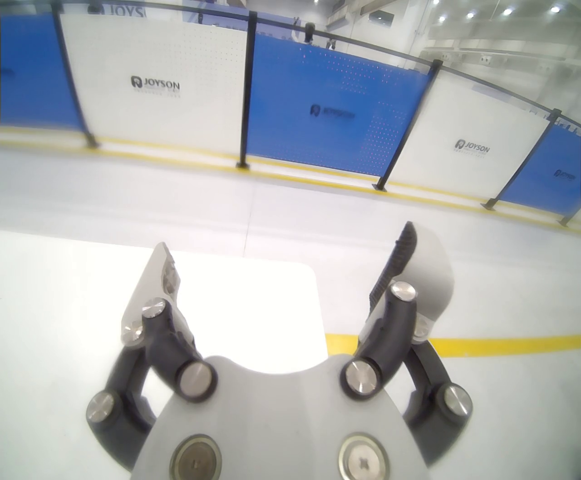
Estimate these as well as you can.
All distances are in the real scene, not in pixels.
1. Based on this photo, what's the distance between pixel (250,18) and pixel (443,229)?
approximately 228.3 centimeters
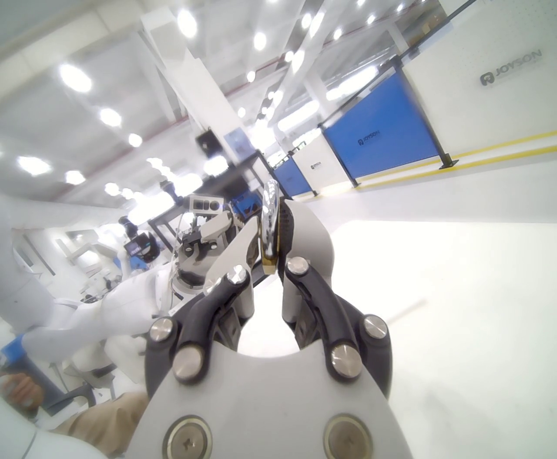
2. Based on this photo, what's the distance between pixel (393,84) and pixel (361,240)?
approximately 217.7 centimeters
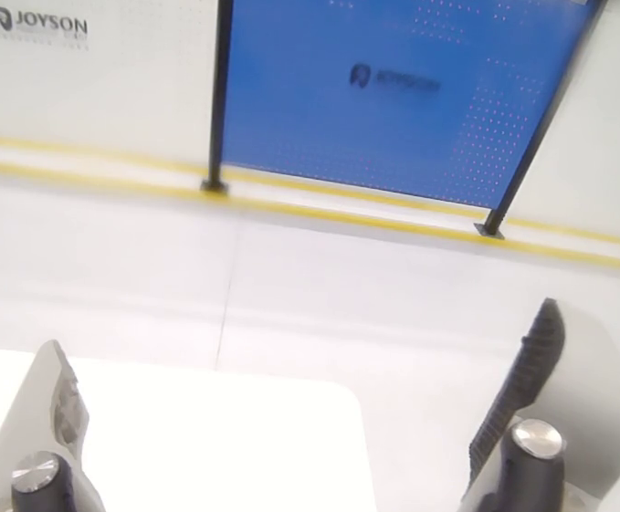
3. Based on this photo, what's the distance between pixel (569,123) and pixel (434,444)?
approximately 174.9 centimeters
